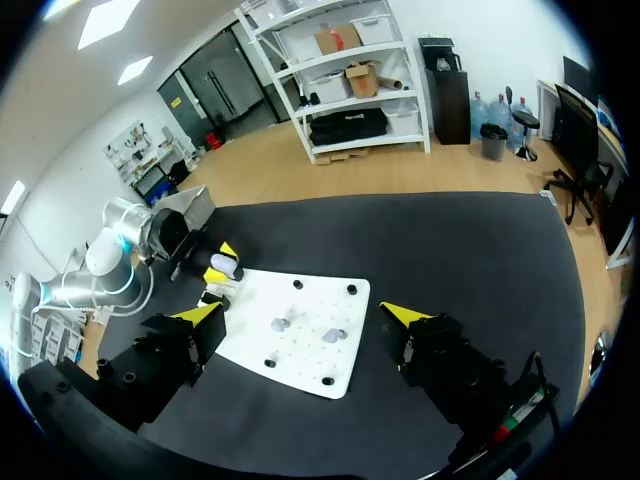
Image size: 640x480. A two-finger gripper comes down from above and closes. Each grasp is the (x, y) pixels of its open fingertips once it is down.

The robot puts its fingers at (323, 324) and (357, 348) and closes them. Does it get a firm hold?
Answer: Yes

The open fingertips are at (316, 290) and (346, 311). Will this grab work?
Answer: No

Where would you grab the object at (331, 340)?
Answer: [[334, 314], [339, 362]]

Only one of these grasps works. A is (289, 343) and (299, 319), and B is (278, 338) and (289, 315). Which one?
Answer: B

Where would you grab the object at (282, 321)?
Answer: [[273, 310], [293, 344]]

